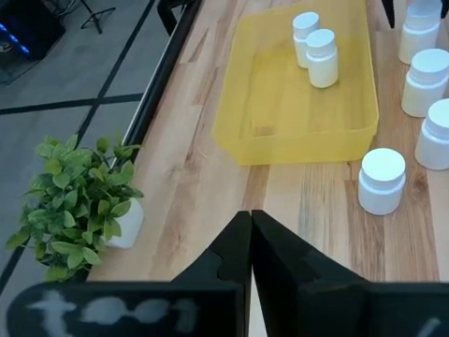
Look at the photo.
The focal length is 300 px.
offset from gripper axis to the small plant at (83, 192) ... left 0.16 m and down 0.08 m
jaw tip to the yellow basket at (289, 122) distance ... 0.34 m
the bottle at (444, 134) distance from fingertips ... 0.26 m
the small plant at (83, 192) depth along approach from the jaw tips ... 0.20 m
